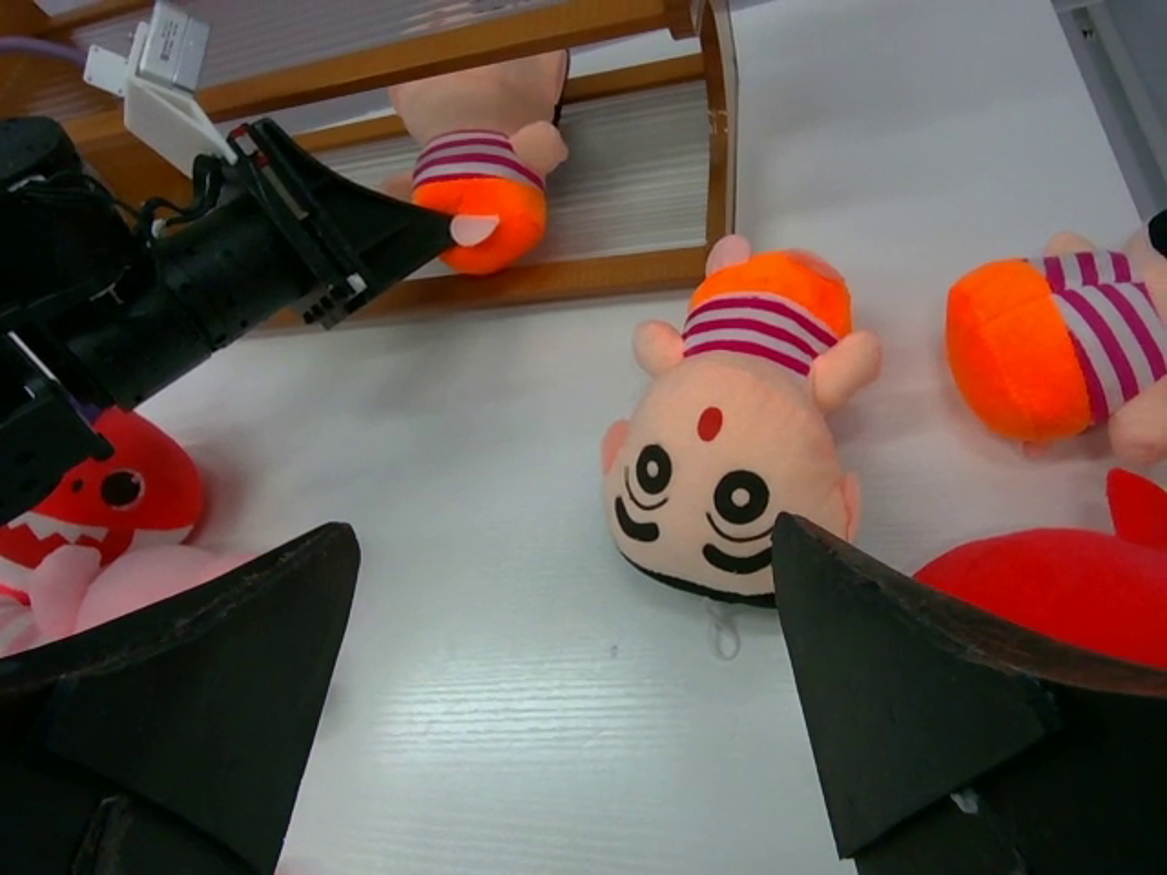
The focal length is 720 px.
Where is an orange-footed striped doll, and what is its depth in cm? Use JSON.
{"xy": [722, 447], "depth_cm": 28.9}
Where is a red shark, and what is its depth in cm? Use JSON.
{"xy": [1080, 587], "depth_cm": 25.6}
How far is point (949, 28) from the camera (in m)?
0.462
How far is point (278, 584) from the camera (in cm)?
11.2
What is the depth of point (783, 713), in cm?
32.5
